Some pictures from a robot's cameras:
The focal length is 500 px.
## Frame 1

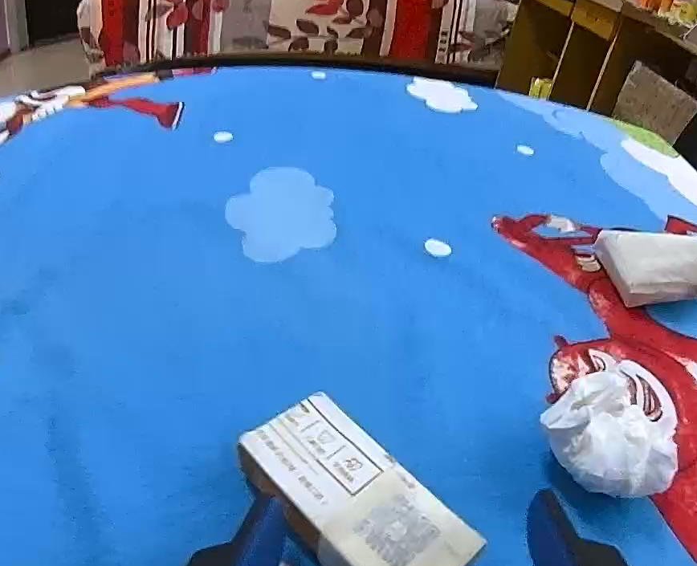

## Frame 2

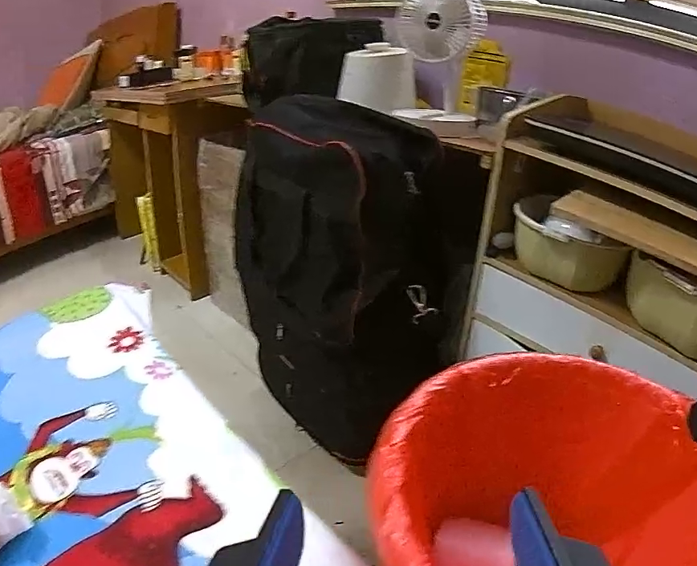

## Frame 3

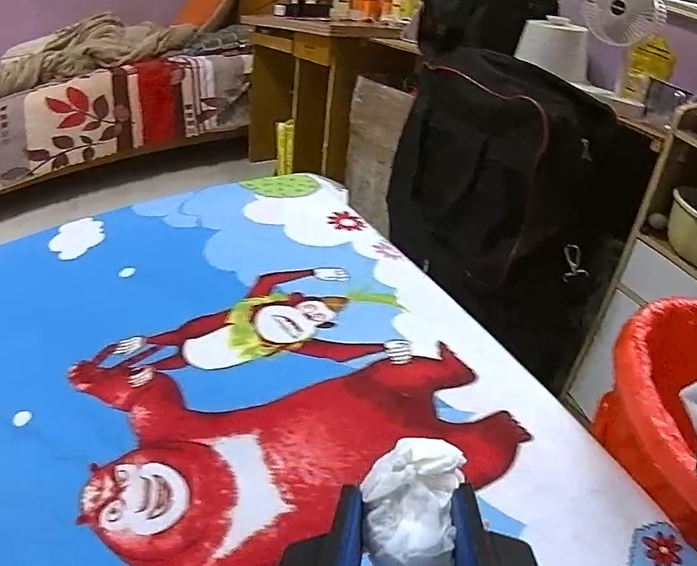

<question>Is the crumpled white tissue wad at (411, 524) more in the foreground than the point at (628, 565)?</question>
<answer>yes</answer>
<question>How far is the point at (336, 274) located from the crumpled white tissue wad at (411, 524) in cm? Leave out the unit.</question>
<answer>30</answer>
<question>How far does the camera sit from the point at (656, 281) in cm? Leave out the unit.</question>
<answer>75</answer>
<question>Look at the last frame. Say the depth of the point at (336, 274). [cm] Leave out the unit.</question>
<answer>39</answer>
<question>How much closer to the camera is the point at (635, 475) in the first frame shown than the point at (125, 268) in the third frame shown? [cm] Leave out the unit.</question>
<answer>27</answer>
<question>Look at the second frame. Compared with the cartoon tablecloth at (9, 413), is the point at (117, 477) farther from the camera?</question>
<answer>no</answer>
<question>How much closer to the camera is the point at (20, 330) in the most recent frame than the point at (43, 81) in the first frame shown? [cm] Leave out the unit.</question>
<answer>200</answer>
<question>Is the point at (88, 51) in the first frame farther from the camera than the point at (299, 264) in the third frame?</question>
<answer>yes</answer>
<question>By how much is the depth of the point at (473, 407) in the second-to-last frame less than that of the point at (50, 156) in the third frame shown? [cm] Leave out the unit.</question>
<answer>148</answer>
